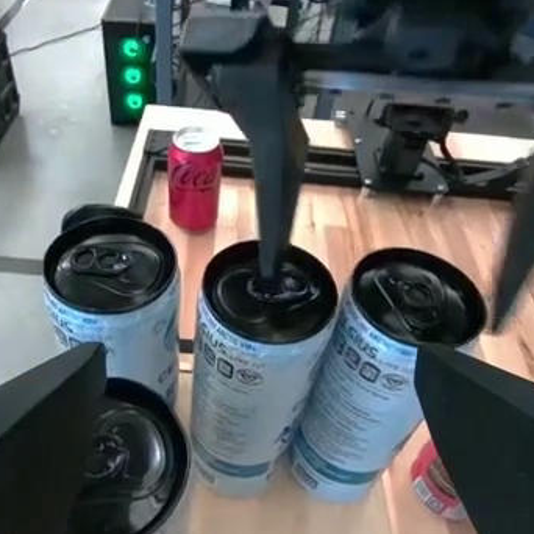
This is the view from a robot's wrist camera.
(1) If the arm carries something sideways from the tall silver printed beverage can at x=111, y=269 to the black-topped can at x=412, y=300, which direction does it move across the picture, left or right?
Solution: right
(2) Sweeping across the image from its left edge, which of the black-topped can at x=412, y=300 or the tall silver printed beverage can at x=111, y=269 would the gripper draw level with first?
Solution: the tall silver printed beverage can
